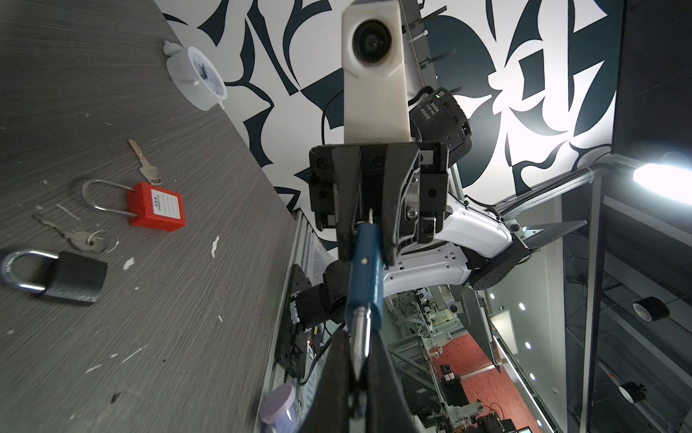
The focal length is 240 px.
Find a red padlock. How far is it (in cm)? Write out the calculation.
Location: (155, 205)
Edges: (131, 224), (137, 184)
Apparent size = √((137 − 131)² + (224 − 184)²) = 40 px
Physical size ≈ 3.8 cm
Distance = focal length × physical size ÷ apparent size = 240 × 3.8 ÷ 40 = 22.8 cm
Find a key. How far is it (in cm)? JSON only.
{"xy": [150, 172], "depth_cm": 27.8}
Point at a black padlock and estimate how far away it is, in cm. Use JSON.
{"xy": [78, 272], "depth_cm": 17.6}
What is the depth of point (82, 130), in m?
0.228
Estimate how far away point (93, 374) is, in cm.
17.2
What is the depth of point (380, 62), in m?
0.138
